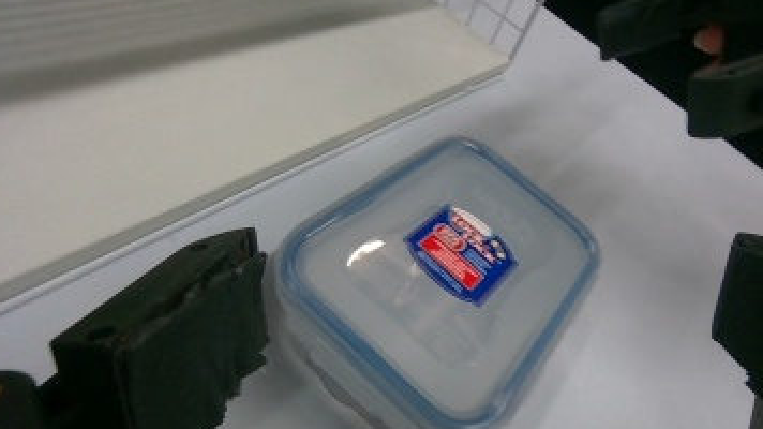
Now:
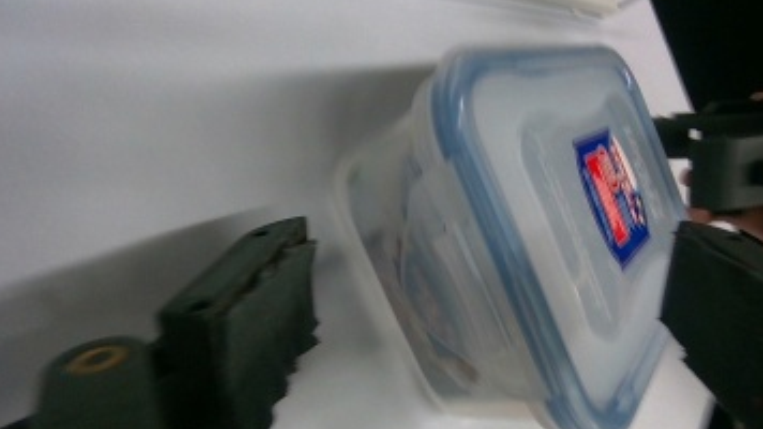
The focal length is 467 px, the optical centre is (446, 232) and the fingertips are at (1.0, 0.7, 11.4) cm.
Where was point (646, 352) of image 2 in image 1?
[528, 356]
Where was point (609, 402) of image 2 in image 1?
[485, 408]
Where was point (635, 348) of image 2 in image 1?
[510, 358]
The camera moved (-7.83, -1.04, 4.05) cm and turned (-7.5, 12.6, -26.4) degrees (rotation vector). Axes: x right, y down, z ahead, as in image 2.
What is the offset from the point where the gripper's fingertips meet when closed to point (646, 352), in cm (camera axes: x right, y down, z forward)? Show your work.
Match in image 1: (528, 356)
Lens distortion: small
Corrected for the turn = (528, 356) rotated by (7.5, -12.6, 26.4) degrees = (379, 294)
Disparity in x = 379 - 646 = -267 px
Pixels from centre = 379 - 446 = -67 px
Depth = (focal length * move right - pixels from centre * move ahead) / disparity = (467 * (-7.83) - (-67) * 4.05) / (-267) = (-3656.61 - (-271.35)) / (-267) = -3385.26 / (-267) = 12.7 cm
Right of the camera = (x - centre x) * depth / focal length = (646 - 446) * 12.7 / 467 = 5.4 cm
Down from the camera = (y - centre y) * depth / focal length = (352 - 232) * 12.7 / 467 = 3.3 cm
Offset = (right, down, depth) - fingertips = (5.4, 3.3, 12.7) - (1.0, 0.7, 11.4) = (4.4, 2.6, 1.3) cm
If I closed now, would that point be between the fingertips? no
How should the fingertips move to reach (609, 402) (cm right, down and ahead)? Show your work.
Match in image 1: (485, 408)
Lens distortion: small
Corrected for the turn = (485, 408) rotated by (7.5, -12.6, 26.4) degrees = (318, 322)
Disparity in x = 318 - 609 = -291 px
Pixels from centre = 318 - 446 = -128 px
Depth = (focal length * move right - pixels from centre * move ahead) / disparity = (467 * (-7.83) - (-128) * 4.05) / (-291) = (-3656.61 - (-518.4)) / (-291) = -3138.21 / (-291) = 10.8 cm
Right of the camera = (x - centre x) * depth / focal length = (609 - 446) * 10.8 / 467 = 3.8 cm
Down from the camera = (y - centre y) * depth / focal length = (402 - 232) * 10.8 / 467 = 3.9 cm
Offset = (right, down, depth) - fingertips = (3.8, 3.9, 10.8) - (1.0, 0.7, 11.4) = (2.8, 3.2, -0.6) cm
If I closed now, would that point be between the fingertips? no
